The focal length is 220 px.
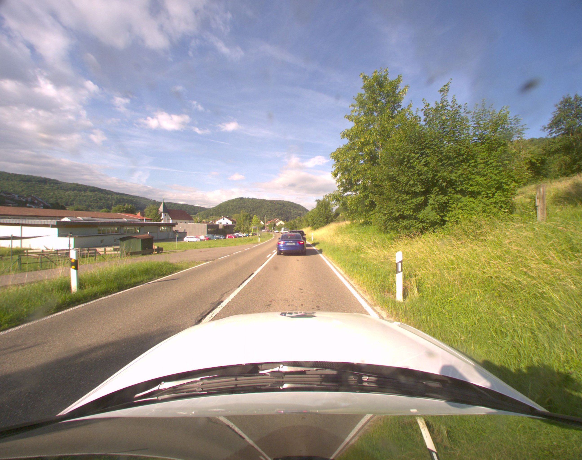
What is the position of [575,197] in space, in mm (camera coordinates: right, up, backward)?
(11361, 1241, -8821)

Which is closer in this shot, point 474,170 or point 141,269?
point 141,269

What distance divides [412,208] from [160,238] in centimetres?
6857

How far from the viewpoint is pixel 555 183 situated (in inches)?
428

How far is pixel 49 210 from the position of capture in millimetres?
56794

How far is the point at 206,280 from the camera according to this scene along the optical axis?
21.8 ft

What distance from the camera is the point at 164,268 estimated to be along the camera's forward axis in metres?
8.16

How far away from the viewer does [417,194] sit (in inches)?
516

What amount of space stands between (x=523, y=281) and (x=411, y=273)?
196 centimetres

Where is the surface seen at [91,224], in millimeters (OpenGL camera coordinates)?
(-39606, 864, -42287)

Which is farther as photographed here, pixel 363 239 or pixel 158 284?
pixel 363 239

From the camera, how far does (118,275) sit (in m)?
6.48

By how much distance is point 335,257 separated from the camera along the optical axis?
431 inches

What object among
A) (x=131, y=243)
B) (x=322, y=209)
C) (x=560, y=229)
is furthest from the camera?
(x=322, y=209)

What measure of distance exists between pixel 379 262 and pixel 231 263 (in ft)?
21.4

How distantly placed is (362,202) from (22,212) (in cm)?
7243

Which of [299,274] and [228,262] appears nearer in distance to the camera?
[299,274]

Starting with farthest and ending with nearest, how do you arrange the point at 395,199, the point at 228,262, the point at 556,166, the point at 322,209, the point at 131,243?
the point at 322,209
the point at 556,166
the point at 131,243
the point at 395,199
the point at 228,262

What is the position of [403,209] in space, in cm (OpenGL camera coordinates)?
(596, 104, -1201)

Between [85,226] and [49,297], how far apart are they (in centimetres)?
5199

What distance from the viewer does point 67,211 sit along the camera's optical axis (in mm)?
61087

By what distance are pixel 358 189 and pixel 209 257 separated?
46.5 feet

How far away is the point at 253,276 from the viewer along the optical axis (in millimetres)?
7328
